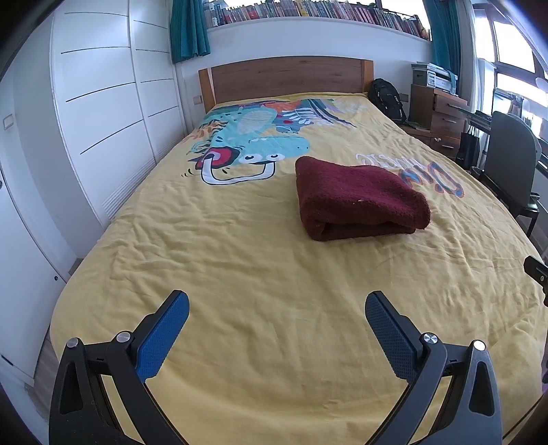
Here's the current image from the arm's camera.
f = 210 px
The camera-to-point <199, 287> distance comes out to 331 millimetres.
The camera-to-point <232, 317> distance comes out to 289 millimetres.
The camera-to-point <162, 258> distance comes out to 391 millimetres.
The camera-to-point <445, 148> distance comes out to 1395 millimetres.
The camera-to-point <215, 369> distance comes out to 232 millimetres.
